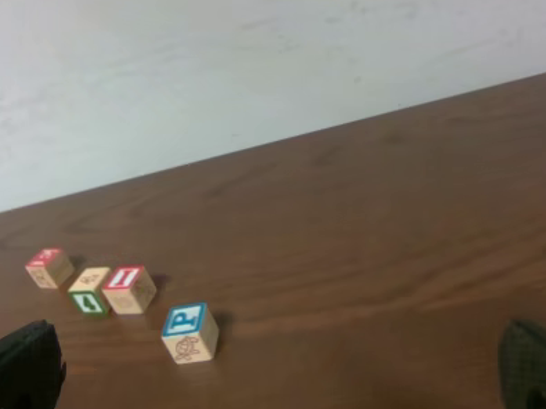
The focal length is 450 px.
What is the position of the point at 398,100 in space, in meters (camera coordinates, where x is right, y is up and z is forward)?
(0.171, 0.142, 0.605)

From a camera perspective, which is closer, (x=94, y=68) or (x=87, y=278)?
(x=87, y=278)

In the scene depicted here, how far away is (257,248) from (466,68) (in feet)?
1.233

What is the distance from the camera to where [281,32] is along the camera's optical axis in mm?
569

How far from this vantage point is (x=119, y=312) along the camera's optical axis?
406 mm

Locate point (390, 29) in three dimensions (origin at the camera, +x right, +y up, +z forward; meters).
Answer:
(0.149, 0.222, 0.560)

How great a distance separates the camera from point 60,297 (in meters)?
0.455

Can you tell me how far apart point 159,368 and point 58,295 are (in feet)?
0.601

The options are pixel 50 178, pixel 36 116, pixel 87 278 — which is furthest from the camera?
pixel 50 178

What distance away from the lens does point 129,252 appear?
19.43 inches

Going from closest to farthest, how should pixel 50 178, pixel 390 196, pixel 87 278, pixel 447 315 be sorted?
1. pixel 447 315
2. pixel 87 278
3. pixel 390 196
4. pixel 50 178

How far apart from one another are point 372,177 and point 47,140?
48.7cm

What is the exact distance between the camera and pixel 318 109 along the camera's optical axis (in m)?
0.618

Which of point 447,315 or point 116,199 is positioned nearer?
point 447,315

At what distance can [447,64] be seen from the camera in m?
0.577

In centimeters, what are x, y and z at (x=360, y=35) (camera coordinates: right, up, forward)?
(11.1, 21.7, 56.5)

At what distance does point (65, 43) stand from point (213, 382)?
497mm

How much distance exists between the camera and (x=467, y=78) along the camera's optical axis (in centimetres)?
58.5

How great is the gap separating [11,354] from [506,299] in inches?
12.01

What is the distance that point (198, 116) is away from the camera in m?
0.633

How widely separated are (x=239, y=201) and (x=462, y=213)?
239 mm

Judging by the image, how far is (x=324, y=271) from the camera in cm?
37.9
